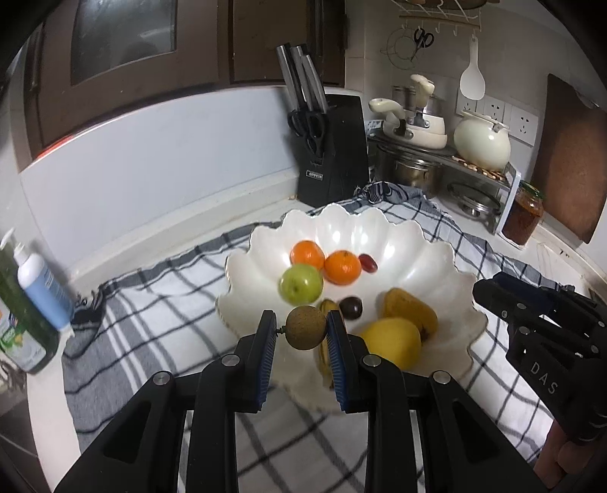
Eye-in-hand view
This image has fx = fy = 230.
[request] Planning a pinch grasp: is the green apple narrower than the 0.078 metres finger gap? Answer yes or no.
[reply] Yes
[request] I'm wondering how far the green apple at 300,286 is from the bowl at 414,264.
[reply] 0.168 metres
